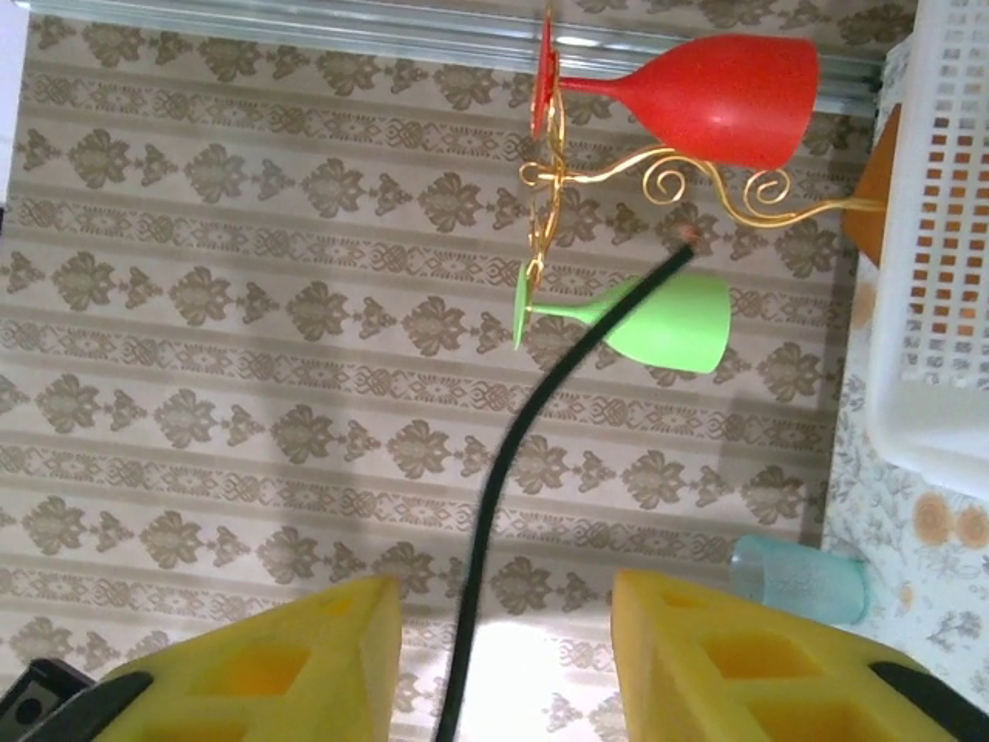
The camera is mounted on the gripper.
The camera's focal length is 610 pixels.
If someone accidentally deleted half the image and the part of the white basket near <929, 362> survived, which half went, left or right? -> left
Tapping the green goblet near <677, 328> on its right edge sends it which way, toward the centre or away from the centre of the image? -> toward the centre
Is there more horizontal room between the green goblet near <677, 328> and the left edge of the photo than between it and the right edge? -> yes
